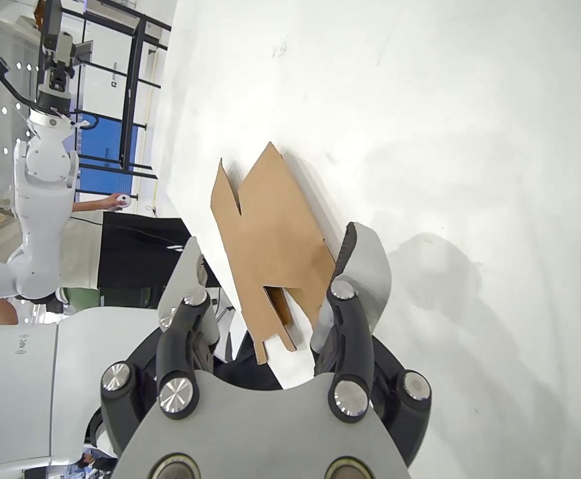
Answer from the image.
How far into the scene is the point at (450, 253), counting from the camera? Roughly 124 mm.
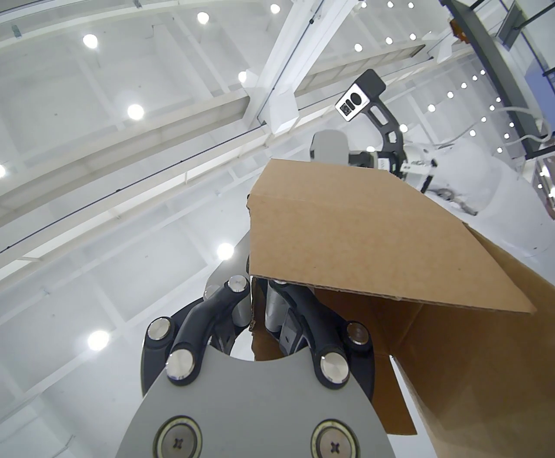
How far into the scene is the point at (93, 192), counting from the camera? Roughly 3095 mm.
